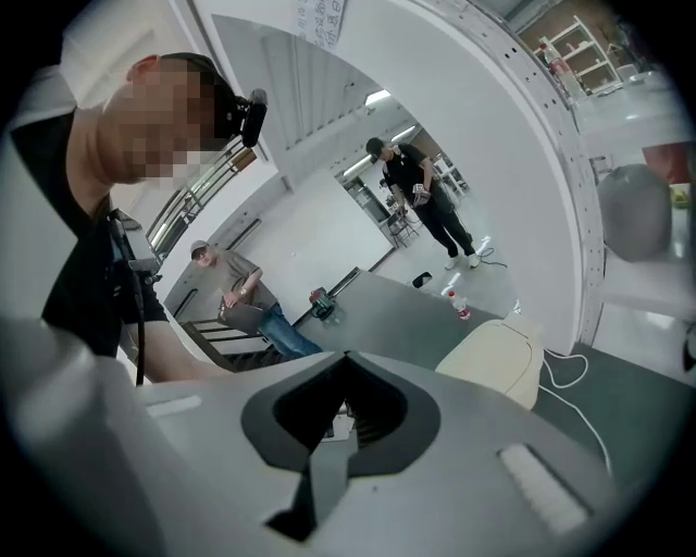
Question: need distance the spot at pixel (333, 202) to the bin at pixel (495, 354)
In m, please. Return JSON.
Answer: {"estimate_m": 4.01}

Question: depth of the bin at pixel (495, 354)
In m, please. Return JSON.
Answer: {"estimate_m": 0.31}

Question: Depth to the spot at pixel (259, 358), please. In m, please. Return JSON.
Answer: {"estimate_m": 2.45}

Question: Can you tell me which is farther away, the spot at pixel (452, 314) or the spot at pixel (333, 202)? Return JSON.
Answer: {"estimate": "spot at pixel (333, 202)"}

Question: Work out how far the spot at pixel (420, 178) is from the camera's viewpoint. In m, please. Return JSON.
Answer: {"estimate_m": 1.46}

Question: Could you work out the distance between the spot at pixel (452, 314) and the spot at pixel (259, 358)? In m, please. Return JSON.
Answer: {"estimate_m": 2.95}

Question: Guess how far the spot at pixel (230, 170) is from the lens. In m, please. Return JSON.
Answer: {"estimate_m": 2.36}

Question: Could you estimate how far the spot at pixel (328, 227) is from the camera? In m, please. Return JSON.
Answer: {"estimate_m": 3.78}

